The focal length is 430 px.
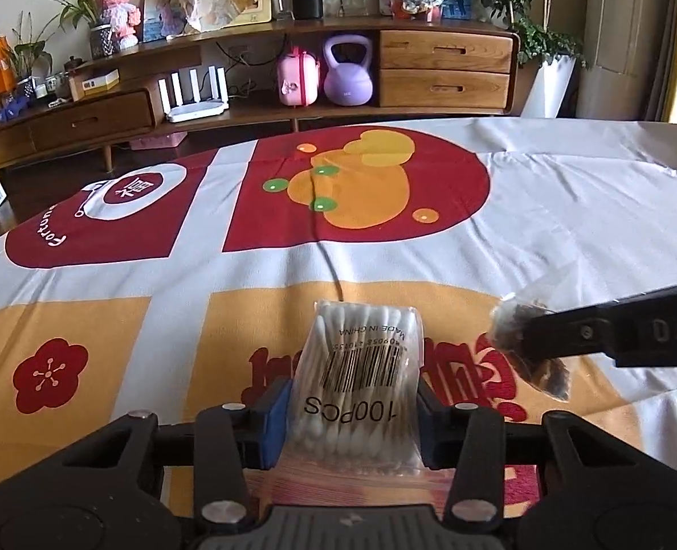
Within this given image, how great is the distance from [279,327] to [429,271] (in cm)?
9.4

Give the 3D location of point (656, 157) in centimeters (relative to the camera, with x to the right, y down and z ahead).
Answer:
(37.8, -14.3, 39.1)

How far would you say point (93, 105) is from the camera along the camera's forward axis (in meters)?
1.305

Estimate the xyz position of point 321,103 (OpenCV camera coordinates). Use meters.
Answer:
(-0.065, -0.621, 1.456)

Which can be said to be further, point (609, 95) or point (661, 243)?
point (609, 95)

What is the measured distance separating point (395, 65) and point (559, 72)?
0.659 meters

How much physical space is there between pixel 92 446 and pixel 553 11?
1.878 m

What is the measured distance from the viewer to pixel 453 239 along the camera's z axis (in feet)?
0.891

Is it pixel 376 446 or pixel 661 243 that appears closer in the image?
pixel 376 446

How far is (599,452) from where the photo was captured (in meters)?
0.067

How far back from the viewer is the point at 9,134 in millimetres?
1315

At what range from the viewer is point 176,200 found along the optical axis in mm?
330

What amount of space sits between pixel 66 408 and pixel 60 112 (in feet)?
5.312

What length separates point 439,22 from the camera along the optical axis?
1337 millimetres

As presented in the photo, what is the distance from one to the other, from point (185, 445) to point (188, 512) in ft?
0.267

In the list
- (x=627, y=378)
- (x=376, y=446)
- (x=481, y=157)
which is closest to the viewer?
(x=376, y=446)

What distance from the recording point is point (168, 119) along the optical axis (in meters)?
1.456

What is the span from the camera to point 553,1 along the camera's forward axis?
4.195ft

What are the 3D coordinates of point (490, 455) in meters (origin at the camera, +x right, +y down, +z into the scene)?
(0.028, 0.033, 0.069)

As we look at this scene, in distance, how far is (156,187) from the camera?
35.1cm

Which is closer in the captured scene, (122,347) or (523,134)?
(122,347)

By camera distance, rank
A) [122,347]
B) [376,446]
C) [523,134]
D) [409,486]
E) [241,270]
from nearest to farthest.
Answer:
1. [376,446]
2. [409,486]
3. [122,347]
4. [241,270]
5. [523,134]

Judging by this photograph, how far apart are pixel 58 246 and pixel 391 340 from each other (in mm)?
286
